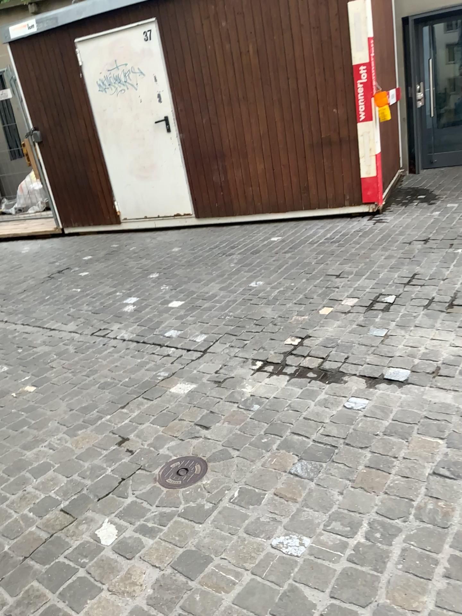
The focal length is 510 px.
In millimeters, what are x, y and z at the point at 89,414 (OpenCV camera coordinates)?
(-673, 538, 2455)

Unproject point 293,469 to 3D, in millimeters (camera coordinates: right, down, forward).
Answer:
(227, 599, 1833)

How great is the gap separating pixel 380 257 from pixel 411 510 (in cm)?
265

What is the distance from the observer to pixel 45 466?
208 centimetres

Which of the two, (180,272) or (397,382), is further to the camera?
(180,272)

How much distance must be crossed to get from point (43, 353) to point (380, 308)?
2.14m

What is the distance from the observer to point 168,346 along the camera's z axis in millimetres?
3105

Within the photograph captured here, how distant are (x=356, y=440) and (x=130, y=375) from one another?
1342 millimetres

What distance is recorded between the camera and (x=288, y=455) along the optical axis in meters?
1.92

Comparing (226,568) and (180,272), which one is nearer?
(226,568)

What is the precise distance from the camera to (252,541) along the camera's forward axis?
1.52 metres

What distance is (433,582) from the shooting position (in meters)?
1.32

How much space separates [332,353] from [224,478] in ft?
3.54

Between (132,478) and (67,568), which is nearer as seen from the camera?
(67,568)

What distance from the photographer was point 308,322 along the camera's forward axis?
3.10 m

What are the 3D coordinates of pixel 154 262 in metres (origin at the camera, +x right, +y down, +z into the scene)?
(-0.72, -0.37, 4.89)

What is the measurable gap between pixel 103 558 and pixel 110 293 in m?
2.91

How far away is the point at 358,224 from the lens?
4918 mm

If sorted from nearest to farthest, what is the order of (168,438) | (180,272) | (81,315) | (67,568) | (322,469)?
(67,568) → (322,469) → (168,438) → (81,315) → (180,272)

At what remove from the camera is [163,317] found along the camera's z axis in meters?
3.59

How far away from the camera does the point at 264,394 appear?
2.40 metres

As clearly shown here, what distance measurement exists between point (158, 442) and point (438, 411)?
1137 mm

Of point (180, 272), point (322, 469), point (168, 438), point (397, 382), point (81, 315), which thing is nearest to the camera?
point (322, 469)
